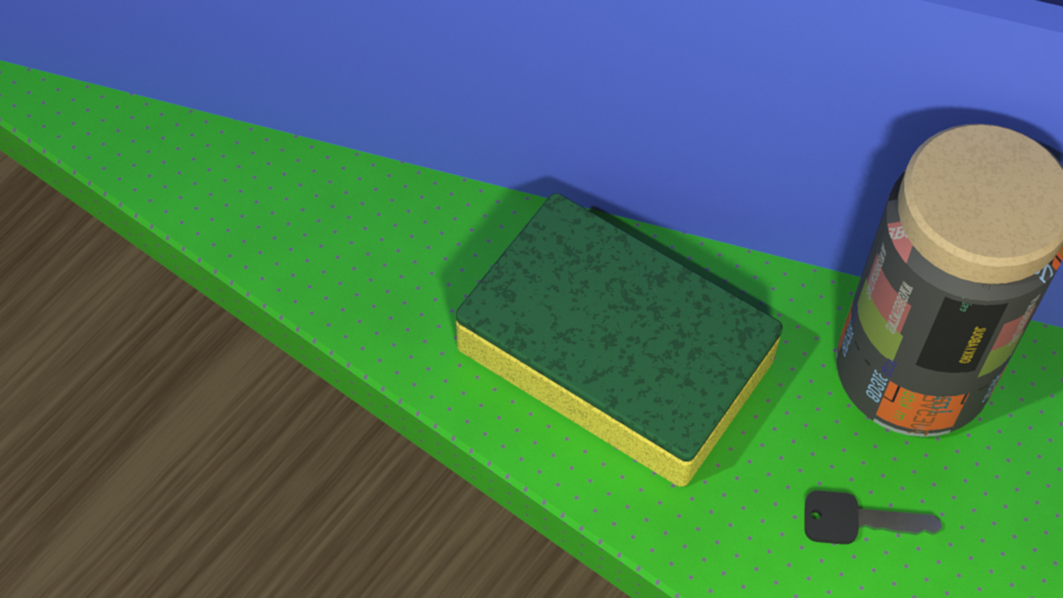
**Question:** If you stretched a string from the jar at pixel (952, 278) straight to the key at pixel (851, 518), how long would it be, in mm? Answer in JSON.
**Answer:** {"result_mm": 118}

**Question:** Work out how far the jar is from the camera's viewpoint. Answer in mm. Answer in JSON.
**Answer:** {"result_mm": 596}

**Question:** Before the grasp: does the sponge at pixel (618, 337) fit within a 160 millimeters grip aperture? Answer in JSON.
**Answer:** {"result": true}

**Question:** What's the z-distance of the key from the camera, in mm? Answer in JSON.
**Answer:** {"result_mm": 672}

